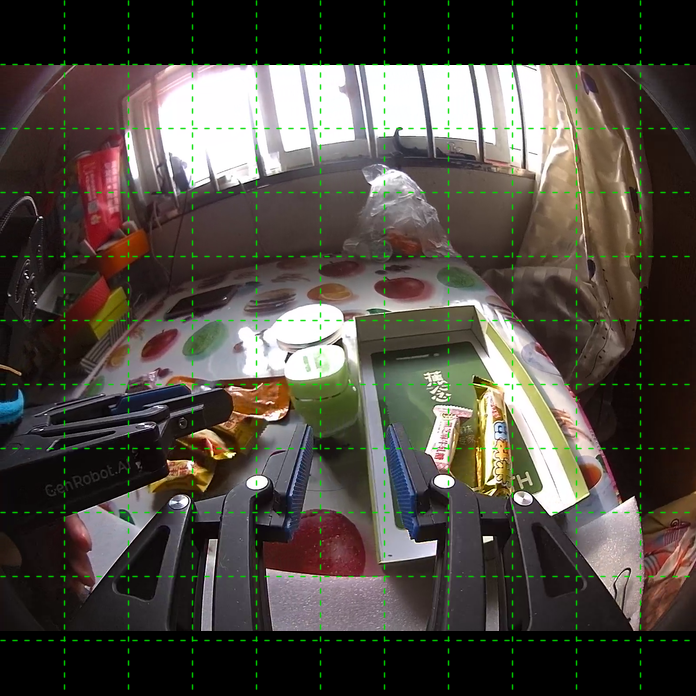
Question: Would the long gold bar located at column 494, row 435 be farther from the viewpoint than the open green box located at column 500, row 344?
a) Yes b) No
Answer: b)

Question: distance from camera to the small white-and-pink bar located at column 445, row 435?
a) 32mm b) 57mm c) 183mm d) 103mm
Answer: c)

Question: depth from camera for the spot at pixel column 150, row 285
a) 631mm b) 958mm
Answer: a)

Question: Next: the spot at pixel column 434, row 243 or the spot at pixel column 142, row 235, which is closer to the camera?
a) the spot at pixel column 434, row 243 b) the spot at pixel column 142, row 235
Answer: a)

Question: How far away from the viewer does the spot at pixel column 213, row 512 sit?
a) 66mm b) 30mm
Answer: a)

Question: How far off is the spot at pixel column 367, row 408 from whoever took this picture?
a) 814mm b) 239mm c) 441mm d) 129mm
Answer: b)

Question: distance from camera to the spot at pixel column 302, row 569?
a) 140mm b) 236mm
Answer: a)

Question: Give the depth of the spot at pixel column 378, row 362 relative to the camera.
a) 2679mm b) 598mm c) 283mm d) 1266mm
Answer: c)

